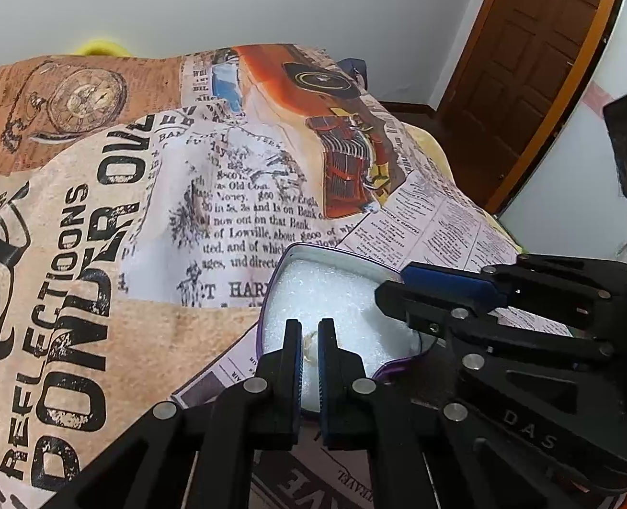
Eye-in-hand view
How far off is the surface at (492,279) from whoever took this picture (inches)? Roughly 5 inches
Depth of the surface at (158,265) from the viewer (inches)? Roughly 6 inches
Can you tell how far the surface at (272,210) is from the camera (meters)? Roughly 0.21 meters
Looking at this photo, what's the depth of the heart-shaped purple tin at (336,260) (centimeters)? Roughly 17 centimeters
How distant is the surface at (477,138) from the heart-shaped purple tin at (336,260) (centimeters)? Roughly 192 centimeters
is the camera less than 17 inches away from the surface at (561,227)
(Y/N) N
